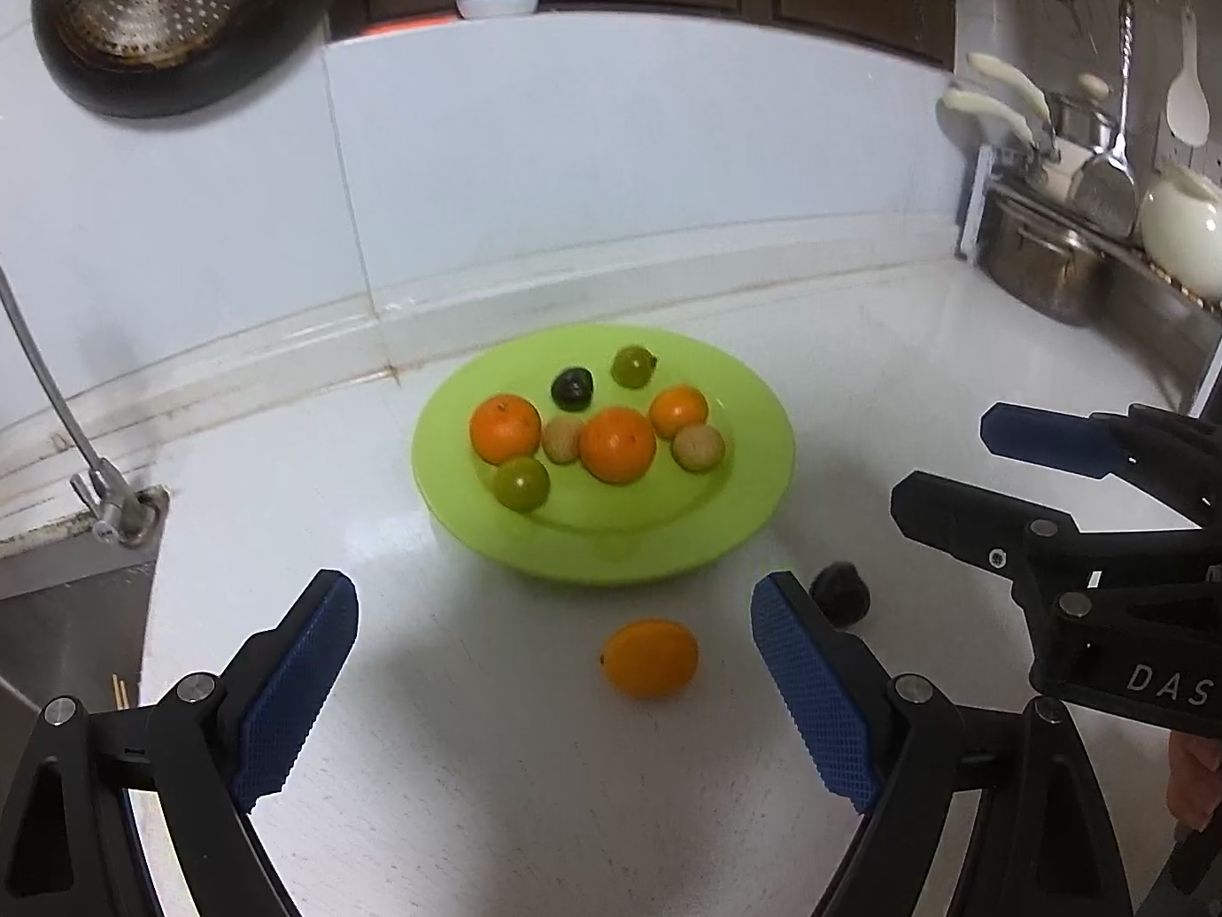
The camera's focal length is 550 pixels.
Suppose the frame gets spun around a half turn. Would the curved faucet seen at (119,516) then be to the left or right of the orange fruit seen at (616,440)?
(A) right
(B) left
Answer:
(A)
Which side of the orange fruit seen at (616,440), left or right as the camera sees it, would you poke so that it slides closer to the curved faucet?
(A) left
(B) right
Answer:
(B)
